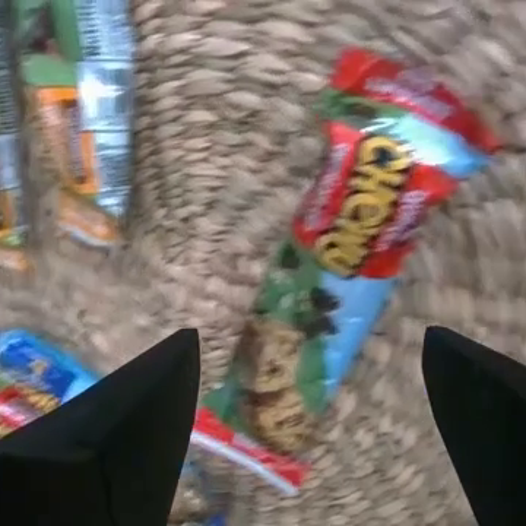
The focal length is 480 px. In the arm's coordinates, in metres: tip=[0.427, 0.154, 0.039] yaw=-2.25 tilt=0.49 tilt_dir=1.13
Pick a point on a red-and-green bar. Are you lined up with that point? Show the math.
Red-and-green bar: at (341, 278)
Where the gripper would land: (346, 293)
Error right in the picture ≈ -0.002 m
Error up in the picture ≈ 0.004 m
Picture right, in the arm's axes = (cos(yaw), sin(yaw)) = (cos(-2.25), sin(-2.25)) = (-0.628, -0.778)
Picture up, in the arm's axes = (-sin(yaw), cos(yaw)) = (0.778, -0.628)
Move = error right × picture right + error up × picture up = -0.002 × (-0.628, -0.778) + 0.004 × (0.778, -0.628) = (0.004, -0.001) m
Target = tip + move = (0.427, 0.154) + (0.004, -0.001) = (0.431, 0.153) m
Length of the move = √(0.004² + (-0.001)²) = 0.004 m
Lined up (within 0.02 m)? 0.004 < 0.02, so yes
